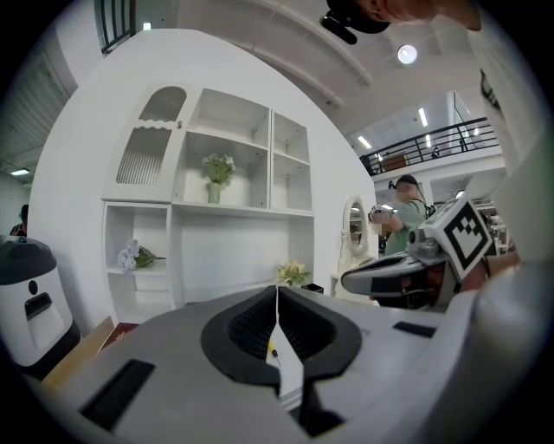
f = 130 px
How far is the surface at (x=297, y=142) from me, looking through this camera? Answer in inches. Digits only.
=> 35
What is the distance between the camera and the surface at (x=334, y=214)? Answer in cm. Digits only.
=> 126
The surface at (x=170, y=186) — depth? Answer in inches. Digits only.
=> 15
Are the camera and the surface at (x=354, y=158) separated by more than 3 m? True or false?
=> False.
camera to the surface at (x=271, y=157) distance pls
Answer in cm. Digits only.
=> 63
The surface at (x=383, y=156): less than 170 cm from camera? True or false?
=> False.
